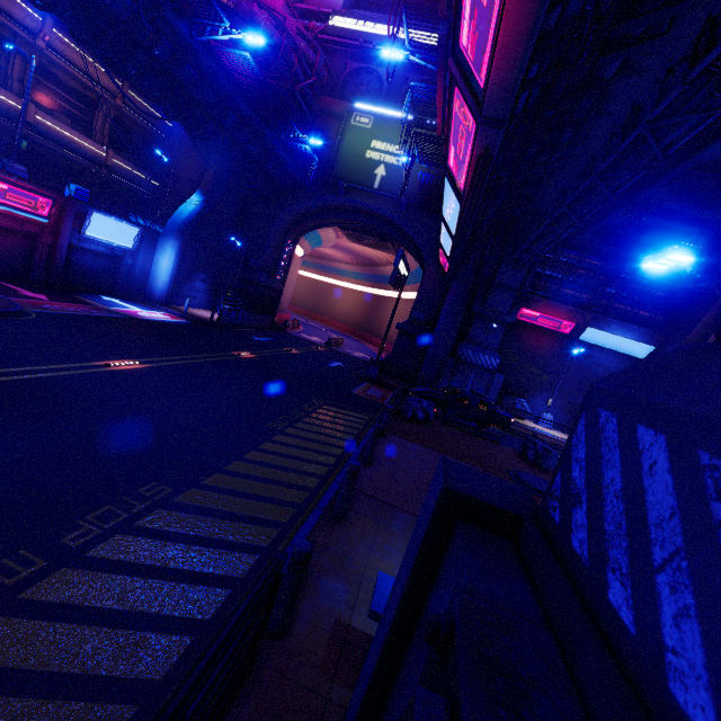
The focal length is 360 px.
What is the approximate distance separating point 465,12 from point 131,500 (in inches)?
391

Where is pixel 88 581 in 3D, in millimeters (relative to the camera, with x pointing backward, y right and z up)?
(-4078, -3078, -2504)

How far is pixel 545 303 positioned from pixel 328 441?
21909mm

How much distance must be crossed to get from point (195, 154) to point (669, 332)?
37.3m

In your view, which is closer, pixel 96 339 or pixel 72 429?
pixel 72 429

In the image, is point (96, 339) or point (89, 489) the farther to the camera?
point (96, 339)

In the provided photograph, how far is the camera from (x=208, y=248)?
91.4 ft

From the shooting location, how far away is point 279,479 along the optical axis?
7.61m

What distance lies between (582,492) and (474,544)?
2.19ft

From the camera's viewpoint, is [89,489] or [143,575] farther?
[89,489]

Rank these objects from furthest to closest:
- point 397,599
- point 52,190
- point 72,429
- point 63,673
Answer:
1. point 52,190
2. point 72,429
3. point 63,673
4. point 397,599

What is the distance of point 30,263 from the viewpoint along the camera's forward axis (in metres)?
18.9

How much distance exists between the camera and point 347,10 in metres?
28.2

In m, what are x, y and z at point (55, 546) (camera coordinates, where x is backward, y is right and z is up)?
(-4.37, -3.69, -2.26)

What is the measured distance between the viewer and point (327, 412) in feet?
43.8

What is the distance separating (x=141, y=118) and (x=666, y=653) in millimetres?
36424

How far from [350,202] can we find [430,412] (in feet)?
66.2

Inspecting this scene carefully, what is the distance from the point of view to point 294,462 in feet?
28.2

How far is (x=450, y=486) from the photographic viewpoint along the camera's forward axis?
8.04 feet

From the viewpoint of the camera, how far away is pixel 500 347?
27766 mm

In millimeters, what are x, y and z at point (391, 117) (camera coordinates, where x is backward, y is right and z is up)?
(-26734, 2297, 18004)

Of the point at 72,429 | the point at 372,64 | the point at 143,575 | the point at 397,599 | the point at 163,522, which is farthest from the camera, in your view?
the point at 372,64

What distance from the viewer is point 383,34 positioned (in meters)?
27.8
